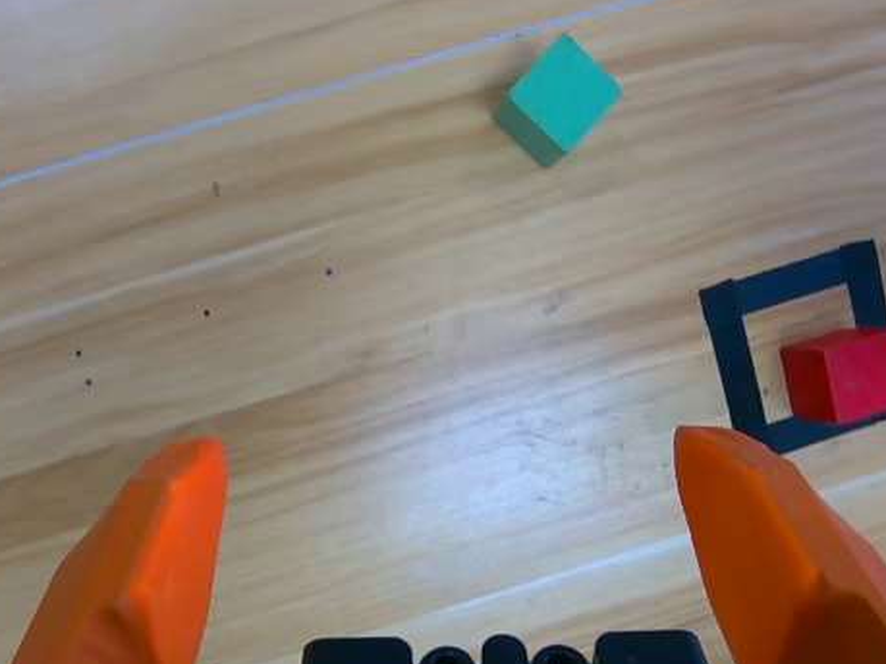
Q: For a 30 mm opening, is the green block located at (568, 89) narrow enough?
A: No
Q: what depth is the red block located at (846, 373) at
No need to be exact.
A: Roughly 378 mm
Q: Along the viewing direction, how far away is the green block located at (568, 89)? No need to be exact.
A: Roughly 353 mm
